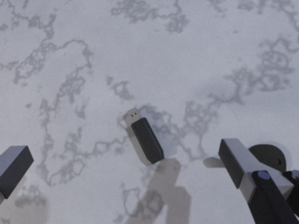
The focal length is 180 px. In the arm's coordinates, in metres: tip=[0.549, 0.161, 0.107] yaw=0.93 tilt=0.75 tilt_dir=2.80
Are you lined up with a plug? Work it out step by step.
Plug: pixel (146, 137)
Spot straight below the gripper: (146, 148)
Offset right in the image: about 0.000 m
Offset up in the image: about 0.010 m
Image right, in the arm's axes = (cos(yaw), sin(yaw)) = (cos(0.93), sin(0.93)) = (0.598, 0.802)
Image up, in the arm's axes = (-sin(yaw), cos(yaw)) = (-0.802, 0.598)
Move = offset right * image right + offset up * image up = 0.000 * (0.598, 0.802) + 0.010 * (-0.802, 0.598) = (-0.008, 0.006) m
New position = tip + move = (0.549, 0.161) + (-0.008, 0.006) = (0.541, 0.167) m
Length of the move = sqrt((-0.008)^2 + 0.006^2) = 0.010 m
Lined up (within 0.02 m)? 0.010 < 0.02, so yes
